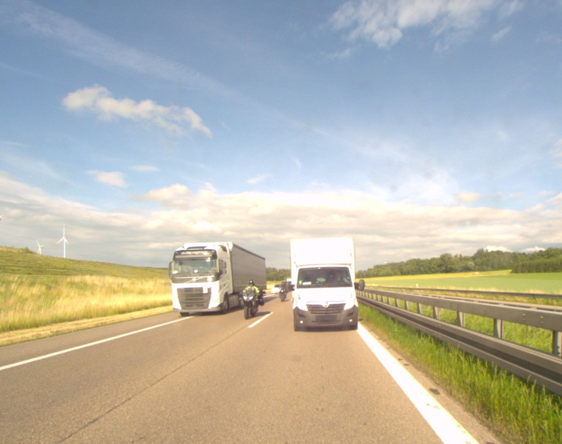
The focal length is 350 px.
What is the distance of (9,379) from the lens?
690 cm

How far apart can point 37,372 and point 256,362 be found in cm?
453

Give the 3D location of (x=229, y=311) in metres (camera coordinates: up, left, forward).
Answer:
(-5.30, 2.91, 20.45)

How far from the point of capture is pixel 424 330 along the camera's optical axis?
651 cm

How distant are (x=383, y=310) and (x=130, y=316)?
15451mm

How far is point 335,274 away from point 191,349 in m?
5.85

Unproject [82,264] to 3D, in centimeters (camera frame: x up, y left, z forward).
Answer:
(-978, 4233, 8057)

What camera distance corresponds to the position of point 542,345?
3.24 metres

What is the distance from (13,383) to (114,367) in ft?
5.34

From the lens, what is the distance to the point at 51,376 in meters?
6.91

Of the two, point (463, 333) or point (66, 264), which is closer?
point (463, 333)

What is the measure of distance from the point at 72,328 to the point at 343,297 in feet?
41.1

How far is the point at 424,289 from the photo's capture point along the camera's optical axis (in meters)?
50.2

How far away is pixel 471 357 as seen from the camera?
4461mm

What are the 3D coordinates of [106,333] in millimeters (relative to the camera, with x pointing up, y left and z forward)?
(-4269, 6592, 13635)

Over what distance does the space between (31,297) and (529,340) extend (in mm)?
33333

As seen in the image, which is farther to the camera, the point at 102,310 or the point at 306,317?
the point at 102,310

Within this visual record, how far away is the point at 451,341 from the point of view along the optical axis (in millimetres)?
5157

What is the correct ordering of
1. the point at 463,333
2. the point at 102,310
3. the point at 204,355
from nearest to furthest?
the point at 463,333
the point at 204,355
the point at 102,310

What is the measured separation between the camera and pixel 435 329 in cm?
656

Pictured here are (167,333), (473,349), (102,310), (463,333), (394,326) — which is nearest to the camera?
(473,349)

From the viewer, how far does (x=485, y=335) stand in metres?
5.25

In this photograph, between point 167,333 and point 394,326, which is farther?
point 167,333
